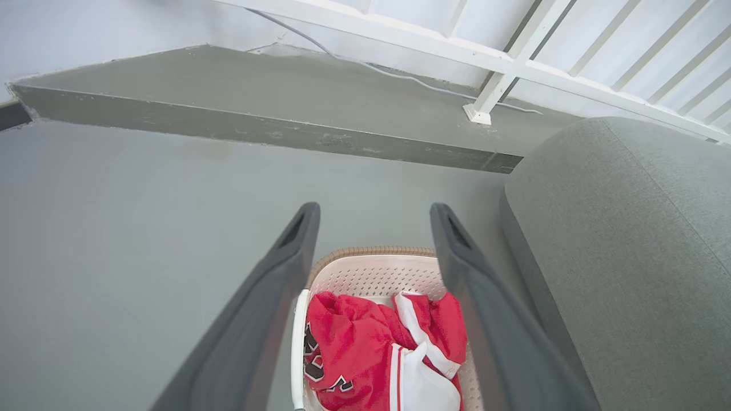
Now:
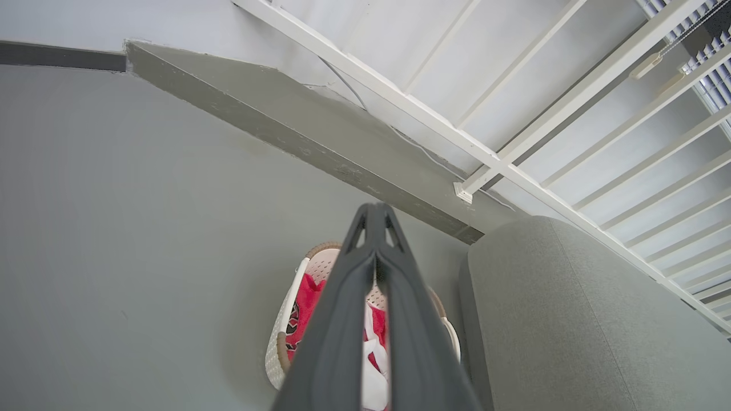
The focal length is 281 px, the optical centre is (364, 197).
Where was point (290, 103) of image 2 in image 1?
[237, 81]
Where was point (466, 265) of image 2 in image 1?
[507, 205]
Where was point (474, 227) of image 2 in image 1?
[503, 152]
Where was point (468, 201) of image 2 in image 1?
[486, 122]
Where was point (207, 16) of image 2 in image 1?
[86, 12]
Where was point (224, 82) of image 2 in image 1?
[145, 87]
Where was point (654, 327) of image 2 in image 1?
out of view
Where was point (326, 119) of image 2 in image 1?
[287, 84]
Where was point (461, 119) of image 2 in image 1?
[452, 24]
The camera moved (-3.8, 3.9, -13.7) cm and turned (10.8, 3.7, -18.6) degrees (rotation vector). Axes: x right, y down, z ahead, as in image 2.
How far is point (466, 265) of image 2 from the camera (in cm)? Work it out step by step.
Same point in image 1: (507, 205)
Lens distortion: small
Corrected for the turn = (507, 205) rotated by (-10.8, -3.7, 18.6) degrees = (471, 300)
Disparity in y = 300 − 265 = 35 px
Pixels from centre = 300 − 197 = 103 px
Depth = (focal length × move down − pixels from centre × move ahead) / disparity = (281 × 3.9 − 103 × (-13.7)) / 35 = (1095.9 − (-1411.1)) / 35 = 2507 / 35 = 71.6 cm
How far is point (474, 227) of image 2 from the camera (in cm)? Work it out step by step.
Same point in image 1: (503, 152)
Lens distortion: small
Corrected for the turn = (503, 152) rotated by (-10.8, -3.7, 18.6) degrees = (480, 247)
Disparity in y = 247 − 227 = 20 px
Pixels from centre = 247 − 197 = 50 px
Depth = (focal length × move down − pixels from centre × move ahead) / disparity = (281 × 3.9 − 50 × (-13.7)) / 20 = (1095.9 − (-685)) / 20 = 1780.9 / 20 = 89.0 cm
